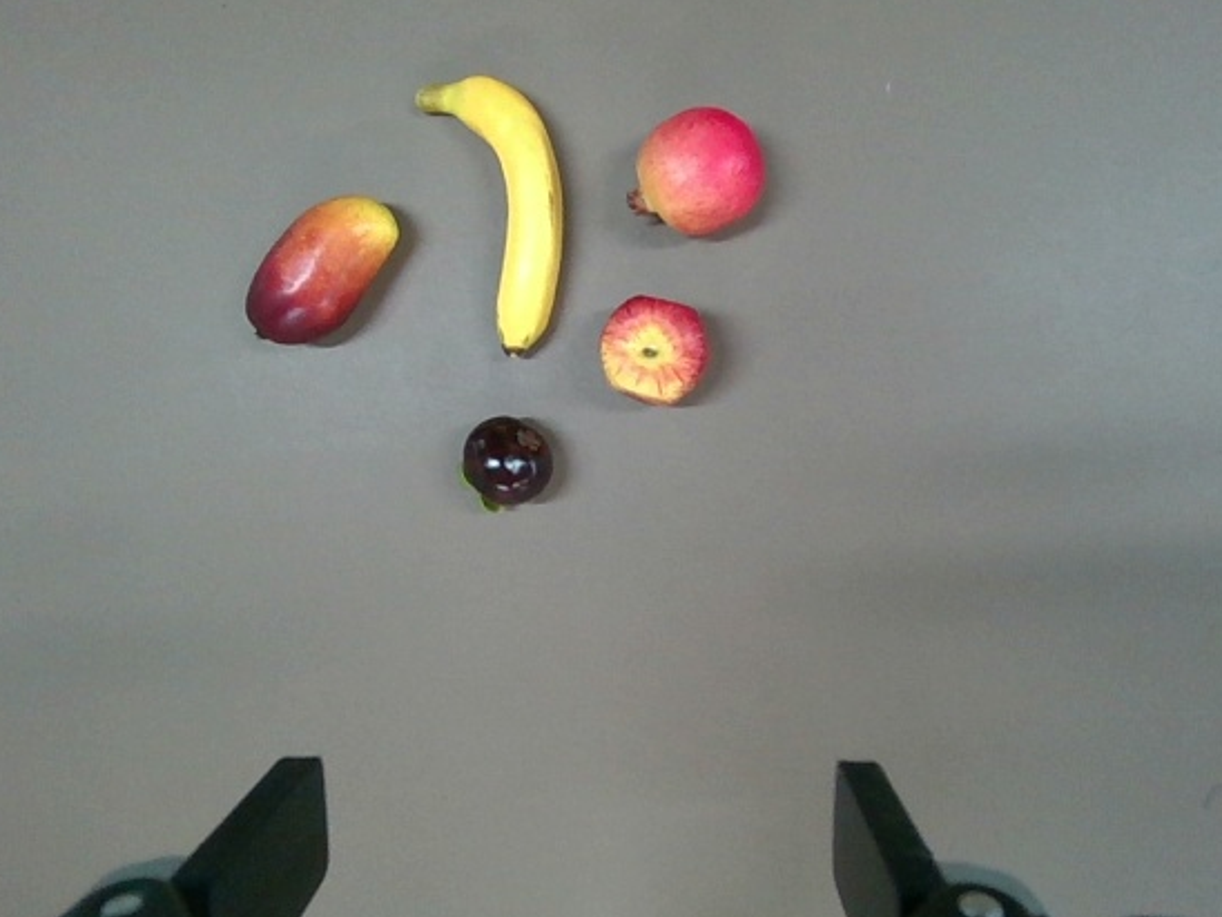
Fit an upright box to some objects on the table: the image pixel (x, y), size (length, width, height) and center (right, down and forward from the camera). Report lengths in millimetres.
yellow banana: [500, 114]; [186, 75, 36]; [-65, -170, 586] mm
red mango: [322, 266]; [118, 61, 51]; [-192, -128, 600] mm

